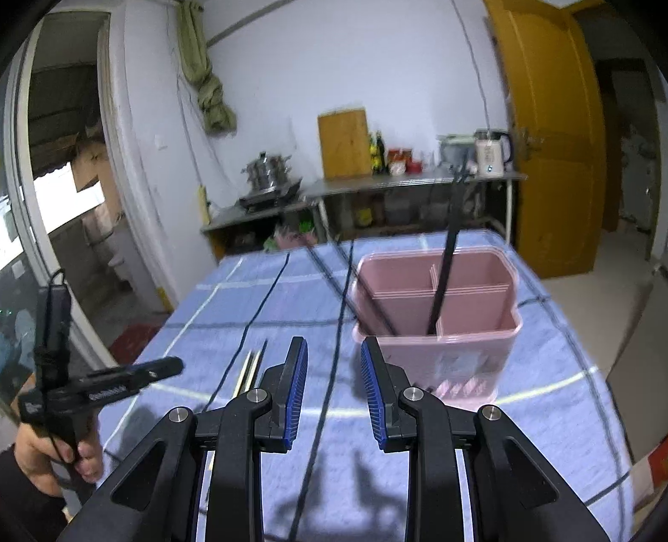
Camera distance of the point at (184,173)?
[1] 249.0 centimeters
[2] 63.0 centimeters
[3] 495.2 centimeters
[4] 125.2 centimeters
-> 4
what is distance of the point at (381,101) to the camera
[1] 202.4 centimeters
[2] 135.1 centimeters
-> 2
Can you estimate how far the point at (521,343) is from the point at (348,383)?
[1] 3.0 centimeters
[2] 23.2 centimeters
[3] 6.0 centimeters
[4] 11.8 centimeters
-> 2
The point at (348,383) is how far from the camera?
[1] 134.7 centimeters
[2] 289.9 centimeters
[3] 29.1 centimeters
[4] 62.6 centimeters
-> 3
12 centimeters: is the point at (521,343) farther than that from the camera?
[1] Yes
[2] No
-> 1
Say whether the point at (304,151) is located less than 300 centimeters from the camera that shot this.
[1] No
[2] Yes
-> 2
